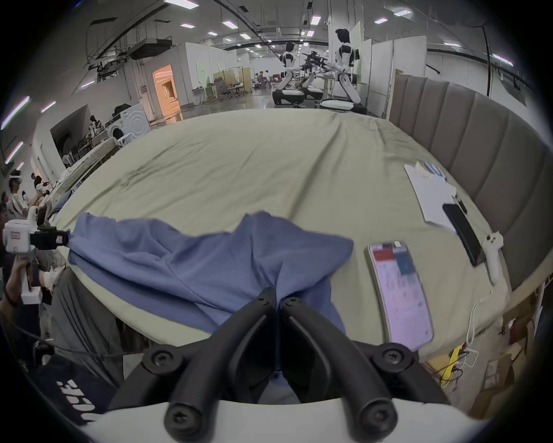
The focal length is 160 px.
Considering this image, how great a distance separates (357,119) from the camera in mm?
693

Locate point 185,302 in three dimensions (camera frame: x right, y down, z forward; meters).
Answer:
(-0.102, 0.090, 0.150)

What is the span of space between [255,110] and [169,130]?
55.5cm

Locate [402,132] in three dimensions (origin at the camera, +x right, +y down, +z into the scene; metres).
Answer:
(0.659, -0.466, 0.603)

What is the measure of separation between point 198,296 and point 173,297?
0.04 metres

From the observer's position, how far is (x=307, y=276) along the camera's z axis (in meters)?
0.15

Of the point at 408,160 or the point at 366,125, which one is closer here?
the point at 408,160

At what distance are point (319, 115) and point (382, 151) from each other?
47.2 cm

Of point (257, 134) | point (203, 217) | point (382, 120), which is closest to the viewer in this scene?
point (203, 217)

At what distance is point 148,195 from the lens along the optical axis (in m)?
0.32

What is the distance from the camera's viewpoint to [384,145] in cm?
44.7

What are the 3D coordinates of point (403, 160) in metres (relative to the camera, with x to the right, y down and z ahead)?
(0.387, -0.187, 0.378)

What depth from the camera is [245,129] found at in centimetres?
56.7

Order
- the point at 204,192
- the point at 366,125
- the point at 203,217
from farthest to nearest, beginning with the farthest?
the point at 366,125 → the point at 204,192 → the point at 203,217

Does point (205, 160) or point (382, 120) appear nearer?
point (205, 160)

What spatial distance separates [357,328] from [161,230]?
0.30 m

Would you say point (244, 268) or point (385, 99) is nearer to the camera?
point (244, 268)

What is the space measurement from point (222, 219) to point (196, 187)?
0.420ft

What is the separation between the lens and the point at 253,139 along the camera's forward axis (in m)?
0.48

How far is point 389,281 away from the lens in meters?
0.16

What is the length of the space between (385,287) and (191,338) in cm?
23.2

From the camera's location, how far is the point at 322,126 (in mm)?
563

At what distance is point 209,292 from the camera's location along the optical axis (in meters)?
0.15
